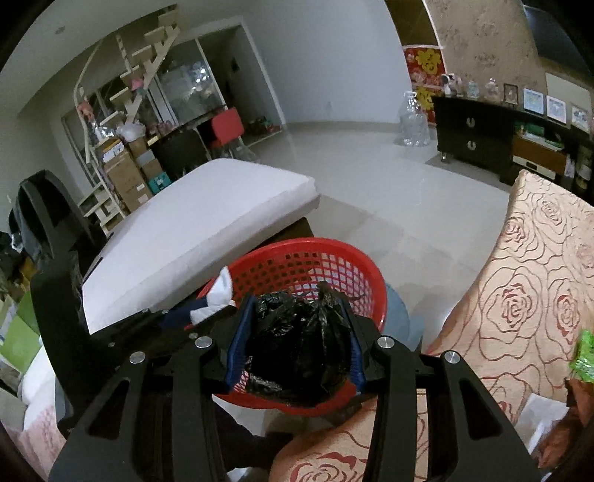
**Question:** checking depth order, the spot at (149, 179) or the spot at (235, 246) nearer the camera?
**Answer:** The spot at (235, 246)

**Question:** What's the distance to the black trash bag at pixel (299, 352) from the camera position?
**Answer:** 0.09m

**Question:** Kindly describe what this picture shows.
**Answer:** The picture shows a wide-angle view of a home interior in which a black gripper holds a black plastic bag in front of a red perforated basket, with rose-patterned upholstery to the right and a staircase in the background.

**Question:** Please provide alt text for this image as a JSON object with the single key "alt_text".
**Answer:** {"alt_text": "A robotic gripper holds a black plastic bag near a red basket in a living room with a pale tiled floor."}

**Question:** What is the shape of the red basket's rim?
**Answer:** The rim of the red basket is round.

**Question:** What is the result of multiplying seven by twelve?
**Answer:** Eighty-four

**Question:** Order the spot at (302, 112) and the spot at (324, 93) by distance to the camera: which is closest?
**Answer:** The spot at (324, 93)

